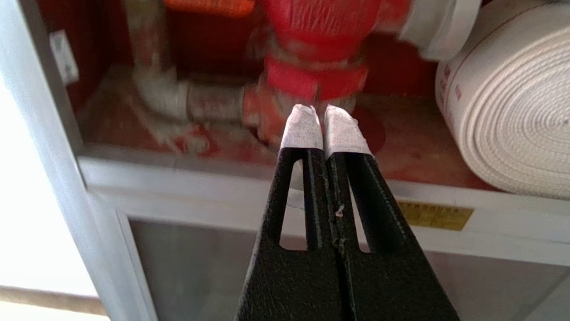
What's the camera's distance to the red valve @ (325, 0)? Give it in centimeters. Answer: 31.1 cm.
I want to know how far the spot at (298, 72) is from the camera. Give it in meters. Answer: 0.376 m.
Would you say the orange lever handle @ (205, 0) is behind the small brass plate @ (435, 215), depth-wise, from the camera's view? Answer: No.
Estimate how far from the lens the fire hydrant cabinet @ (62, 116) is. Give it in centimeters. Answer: 36.3 cm.
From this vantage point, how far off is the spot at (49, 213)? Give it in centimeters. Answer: 86.6 cm.
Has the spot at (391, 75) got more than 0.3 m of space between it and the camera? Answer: Yes.
